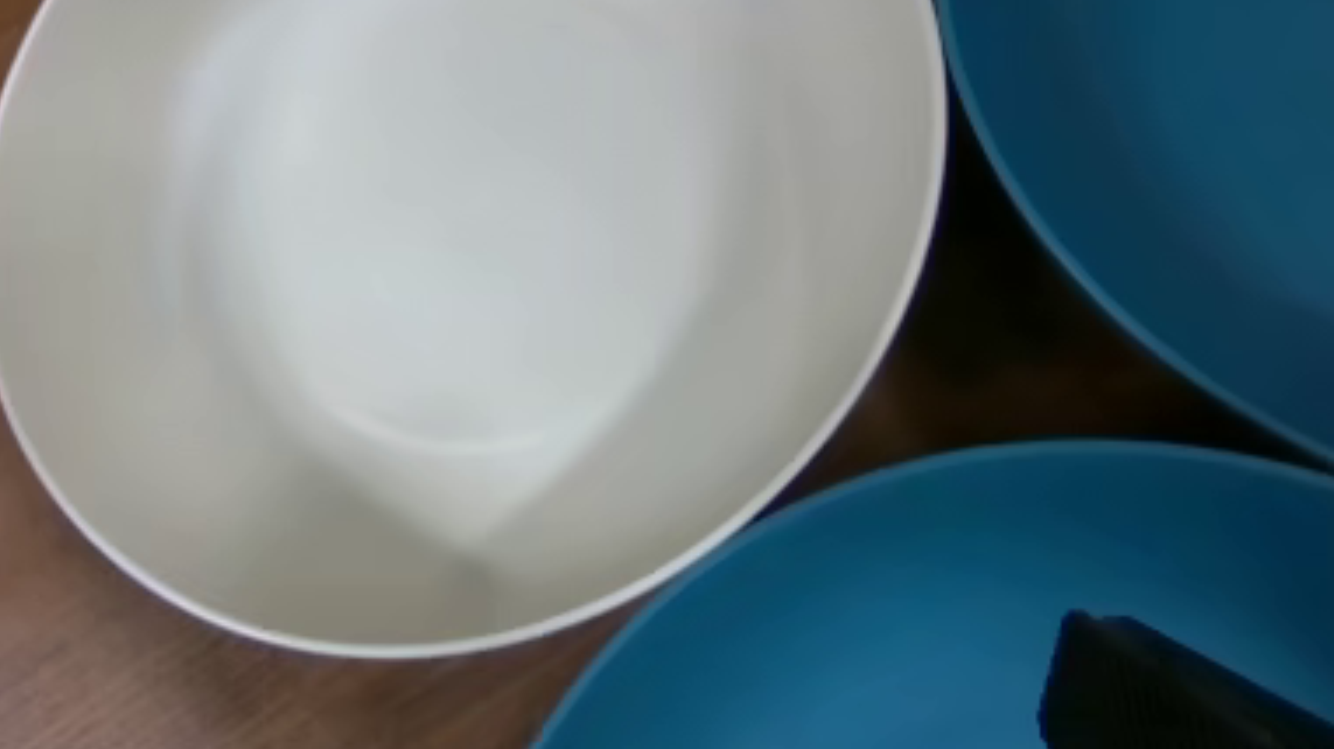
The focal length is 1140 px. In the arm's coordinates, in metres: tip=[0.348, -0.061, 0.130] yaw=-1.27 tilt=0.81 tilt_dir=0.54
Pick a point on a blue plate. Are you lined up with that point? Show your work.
Blue plate: at (789, 736)
Going straight down, the gripper lands at: (686, 664)
Offset right in the image ≈ 0.015 m
Offset up in the image ≈ -0.012 m
Image right, in the arm's axes = (cos(yaw), sin(yaw)) = (cos(-1.27), sin(-1.27)) = (0.296, -0.955)
Image up, in the arm's axes = (-sin(yaw), cos(yaw)) = (0.955, 0.296)
Move = offset right × image right + offset up × image up = 0.015 × (0.296, -0.955) + (-0.012) × (0.955, 0.296) = (-0.007, -0.018) m
Goal = tip + move = (0.348, -0.061) + (-0.007, -0.018) = (0.341, -0.079) m
Distance to move = √((-0.007)² + (-0.018)²) = 0.019 m
Lined up (within 0.02 m)? 0.019 < 0.02, so yes
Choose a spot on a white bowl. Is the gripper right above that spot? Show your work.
White bowl: at (467, 134)
Going straight down, the gripper lands at: (686, 664)
Offset right in the image ≈ -0.052 m
Offset up in the image ≈ 0.122 m
Image right, in the arm's axes = (cos(yaw), sin(yaw)) = (cos(-1.27), sin(-1.27)) = (0.296, -0.955)
Image up, in the arm's axes = (-sin(yaw), cos(yaw)) = (0.955, 0.296)
Move = offset right × image right + offset up × image up = -0.052 × (0.296, -0.955) + 0.122 × (0.955, 0.296) = (0.101, 0.086) m
Goal = tip + move = (0.348, -0.061) + (0.101, 0.086) = (0.449, 0.025) m
Distance to move = √(0.101² + 0.086²) = 0.133 m
Lined up (within 0.02 m)? 0.133 ≥ 0.02, so no
